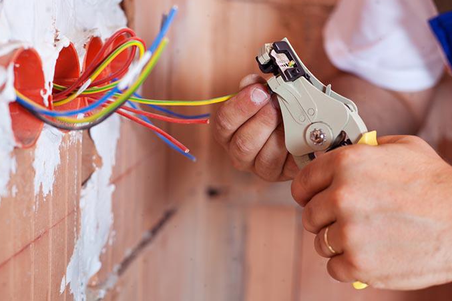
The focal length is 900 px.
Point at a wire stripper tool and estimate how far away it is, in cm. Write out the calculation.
Location: (310, 109)
Endpoints: (270, 43), (366, 285)
Size in the image = √((366 − 270)² + (285 − 43)²) = 260 px
Actual size ≈ 16.5 cm
Distance = focal length × actual size / size in the image = 900 × 16.5 / 260 = 57.1 cm
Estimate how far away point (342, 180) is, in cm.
52.7
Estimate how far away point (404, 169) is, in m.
0.532
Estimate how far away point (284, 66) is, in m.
0.566
